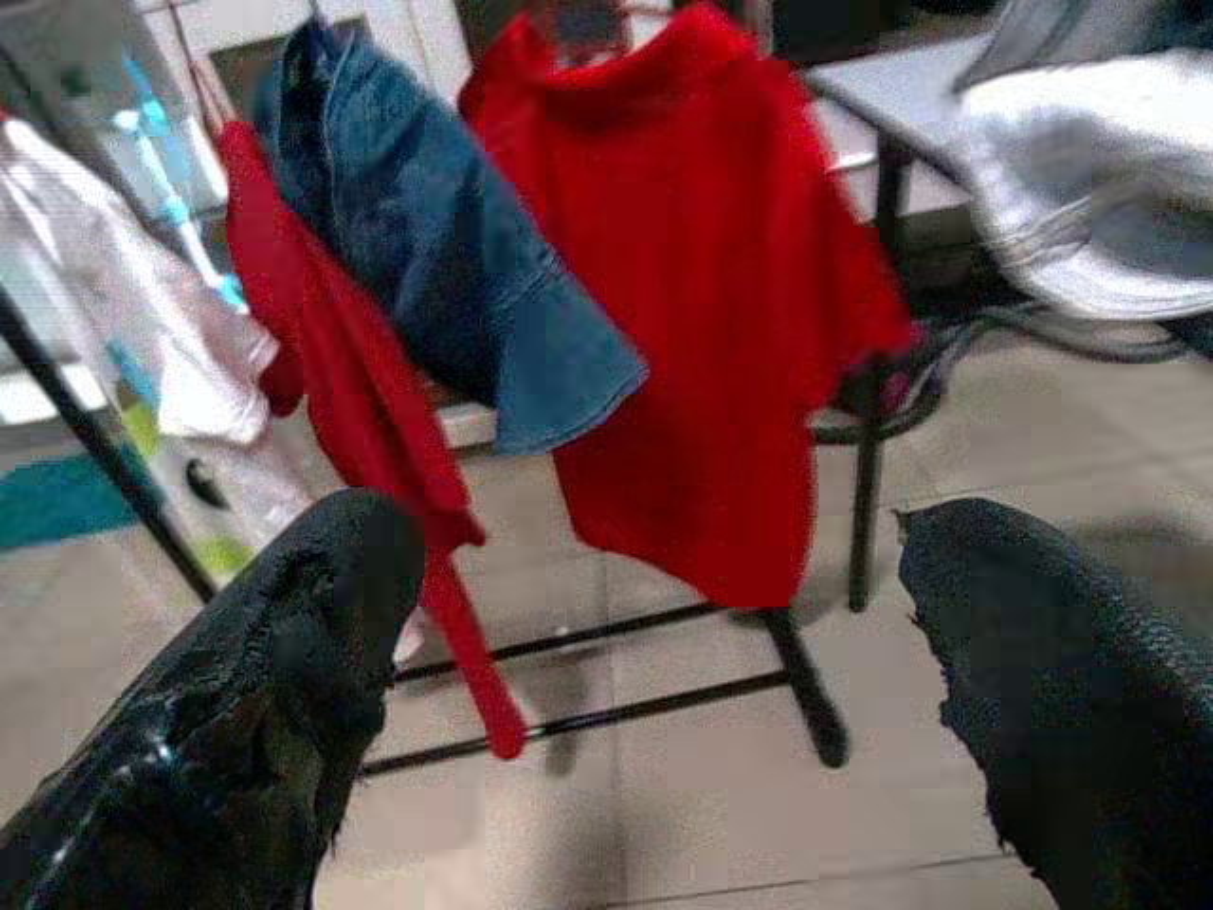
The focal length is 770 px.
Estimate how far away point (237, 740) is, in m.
0.062
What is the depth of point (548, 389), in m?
0.569
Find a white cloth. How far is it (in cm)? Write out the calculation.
Location: (1088, 156)
Endpoints: (1084, 65), (1084, 317)
Size in pixels = 317 - 65 = 252 px
Real size ≈ 9.2 cm
Depth = focal length × real size / size in pixels = 770 × 9.2 / 252 = 28.1 cm
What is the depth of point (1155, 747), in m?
0.064
